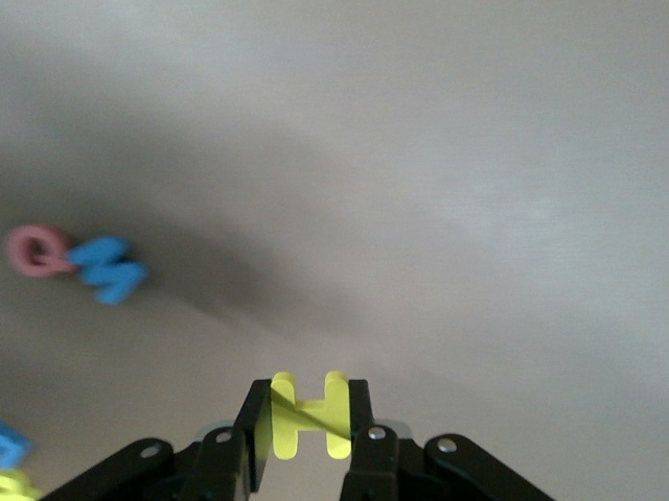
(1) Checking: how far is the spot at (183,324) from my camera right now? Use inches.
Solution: 10
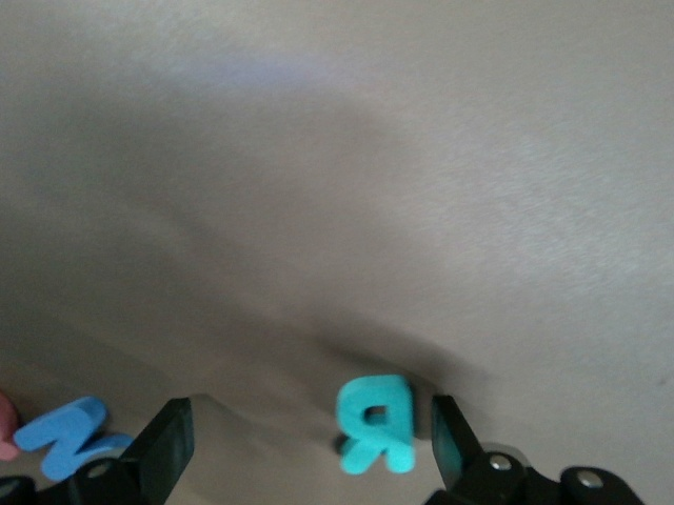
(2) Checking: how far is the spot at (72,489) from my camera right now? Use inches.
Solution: 4
